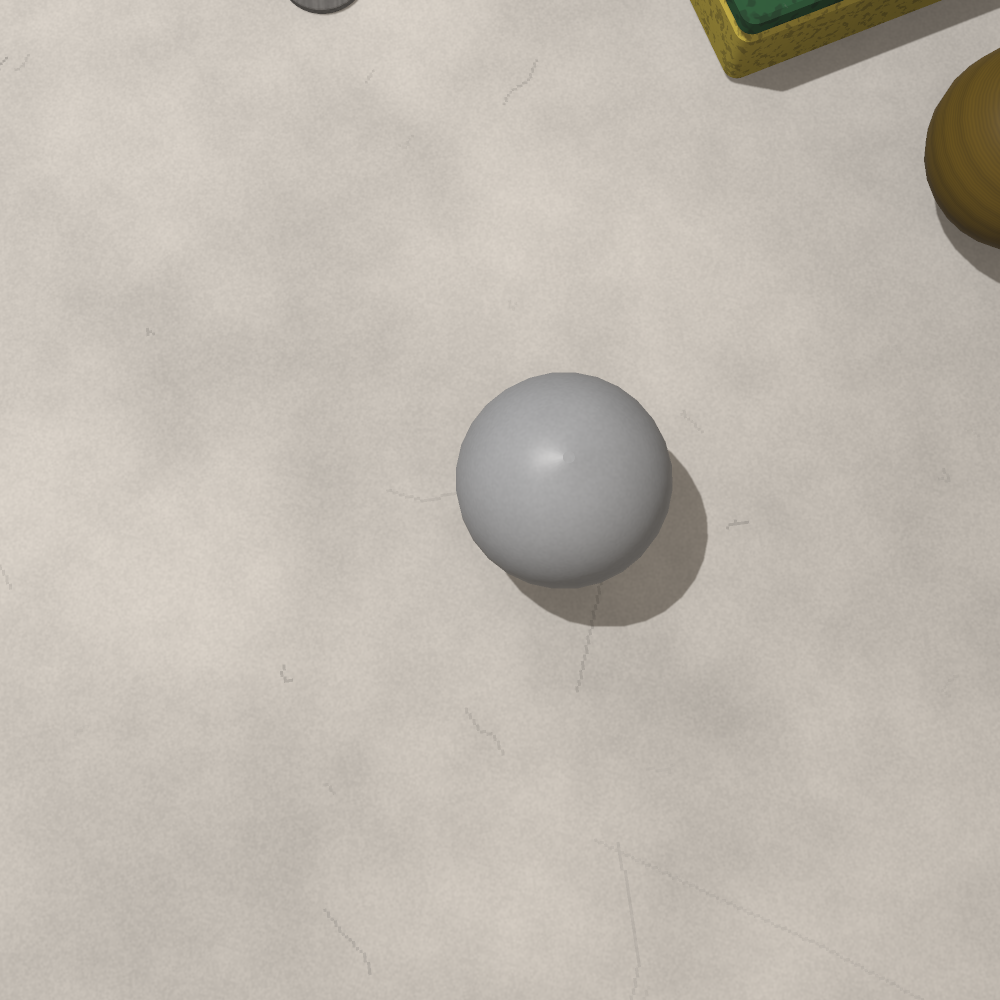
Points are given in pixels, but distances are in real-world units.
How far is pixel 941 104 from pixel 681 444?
88mm

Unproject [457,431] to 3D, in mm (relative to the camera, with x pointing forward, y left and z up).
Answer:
(282, 9, 15)

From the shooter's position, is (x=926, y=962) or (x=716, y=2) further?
(x=716, y=2)

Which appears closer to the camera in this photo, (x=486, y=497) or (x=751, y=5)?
(x=486, y=497)

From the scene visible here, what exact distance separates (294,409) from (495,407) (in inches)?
2.19

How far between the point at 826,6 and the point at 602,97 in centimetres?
5.2

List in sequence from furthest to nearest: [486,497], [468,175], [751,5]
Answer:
[468,175] → [751,5] → [486,497]

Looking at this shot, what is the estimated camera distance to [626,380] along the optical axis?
0.284 meters

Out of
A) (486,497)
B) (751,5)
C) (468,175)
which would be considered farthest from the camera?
(468,175)

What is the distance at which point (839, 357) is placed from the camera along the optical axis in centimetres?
28.4

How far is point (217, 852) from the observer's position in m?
0.266

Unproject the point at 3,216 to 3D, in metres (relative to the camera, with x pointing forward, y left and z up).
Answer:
(0.291, 0.111, 0.064)

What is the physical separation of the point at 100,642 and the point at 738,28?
0.619 ft

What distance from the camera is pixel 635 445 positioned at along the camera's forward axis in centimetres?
24.2

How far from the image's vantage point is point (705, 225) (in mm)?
290

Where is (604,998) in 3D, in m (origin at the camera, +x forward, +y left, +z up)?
(0.260, -0.021, -0.100)

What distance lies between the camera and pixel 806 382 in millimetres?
283

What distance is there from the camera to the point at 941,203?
27.3 cm

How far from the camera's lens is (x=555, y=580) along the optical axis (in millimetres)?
249

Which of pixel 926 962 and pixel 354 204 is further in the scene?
pixel 354 204

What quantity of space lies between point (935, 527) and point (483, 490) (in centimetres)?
10.2

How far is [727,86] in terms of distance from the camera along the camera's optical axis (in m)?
0.296
